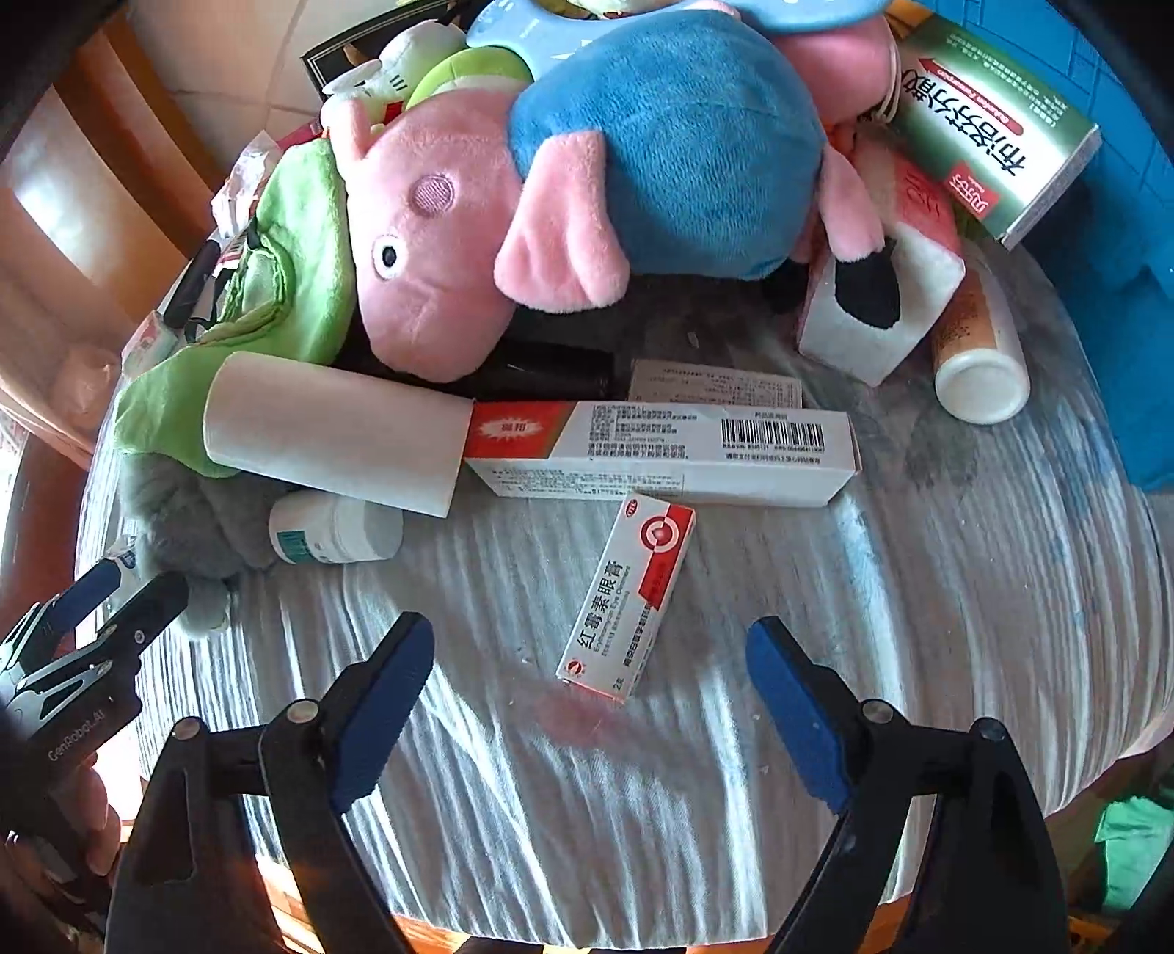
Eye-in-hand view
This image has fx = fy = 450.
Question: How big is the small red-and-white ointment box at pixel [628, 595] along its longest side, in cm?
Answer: 7.0

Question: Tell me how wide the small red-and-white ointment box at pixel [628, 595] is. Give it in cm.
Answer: 2.7

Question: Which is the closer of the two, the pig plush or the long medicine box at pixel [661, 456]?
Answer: pig plush

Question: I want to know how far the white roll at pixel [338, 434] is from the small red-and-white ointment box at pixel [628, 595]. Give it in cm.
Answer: 11.2

